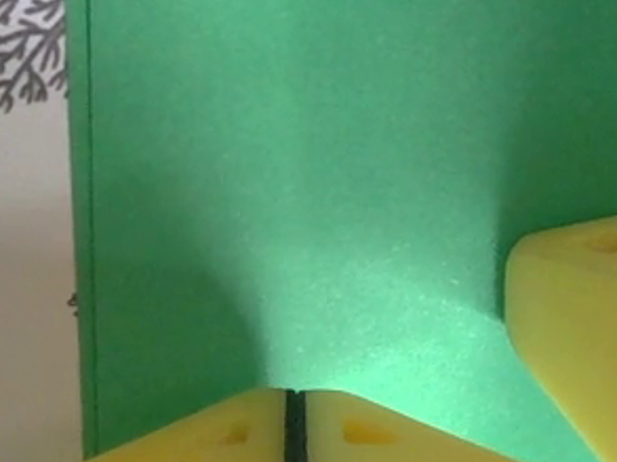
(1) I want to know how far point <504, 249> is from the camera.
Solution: It's about 104 mm away.
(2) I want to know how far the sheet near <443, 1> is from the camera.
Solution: It's about 85 mm away.
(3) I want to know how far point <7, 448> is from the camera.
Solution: It's about 82 mm away.
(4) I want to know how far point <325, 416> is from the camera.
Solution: It's about 85 mm away.
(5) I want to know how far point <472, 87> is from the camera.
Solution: It's about 91 mm away.
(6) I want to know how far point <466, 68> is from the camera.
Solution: It's about 90 mm away.
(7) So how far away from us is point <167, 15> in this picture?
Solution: About 73 mm.
